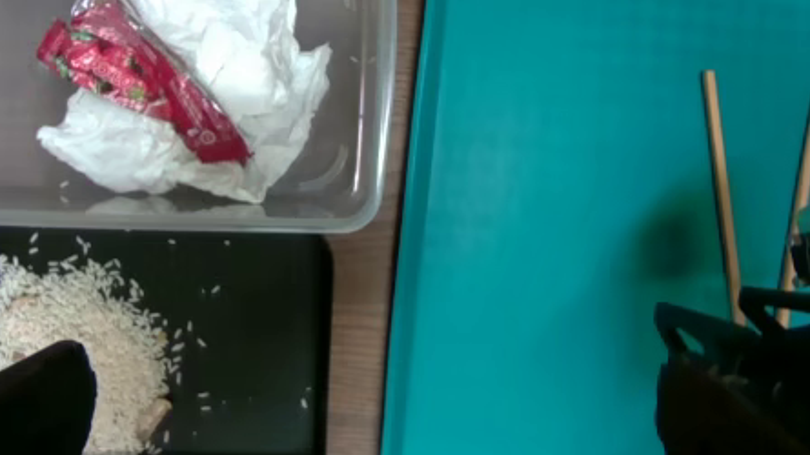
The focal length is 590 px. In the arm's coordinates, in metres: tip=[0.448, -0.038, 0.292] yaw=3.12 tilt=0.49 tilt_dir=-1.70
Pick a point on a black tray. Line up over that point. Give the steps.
Black tray: at (250, 446)
Where the gripper would land: (350, 231)
Gap right in the image ≈ -0.064 m
Gap up in the image ≈ -0.140 m
Image right, in the arm's axes = (cos(yaw), sin(yaw)) = (cos(3.12), sin(3.12)) = (-1.000, 0.022)
Image up, in the arm's axes = (-sin(yaw), cos(yaw)) = (-0.022, -1.000)
Move = gap right × image right + gap up × image up = -0.064 × (-1.000, 0.022) + (-0.140) × (-0.022, -1.000) = (0.067, 0.139) m
Target = tip + move = (0.448, -0.038) + (0.067, 0.139) = (0.515, 0.101) m
Distance to move = √(0.067² + 0.139²) = 0.154 m
Already lined up (within 0.02 m)? 0.154 ≥ 0.02, so no
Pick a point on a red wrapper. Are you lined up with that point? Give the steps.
Red wrapper: at (99, 51)
Where the gripper would land: (350, 231)
Gap right in the image ≈ -0.149 m
Gap up in the image ≈ 0.107 m
Image right, in the arm's axes = (cos(yaw), sin(yaw)) = (cos(3.12), sin(3.12)) = (-1.000, 0.022)
Image up, in the arm's axes = (-sin(yaw), cos(yaw)) = (-0.022, -1.000)
Move = gap right × image right + gap up × image up = -0.149 × (-1.000, 0.022) + 0.107 × (-0.022, -1.000) = (0.147, -0.110) m
Target = tip + move = (0.448, -0.038) + (0.147, -0.110) = (0.595, -0.148) m
Distance to move = √(0.147² + (-0.110)²) = 0.184 m
Lined up (within 0.02 m)? 0.184 ≥ 0.02, so no
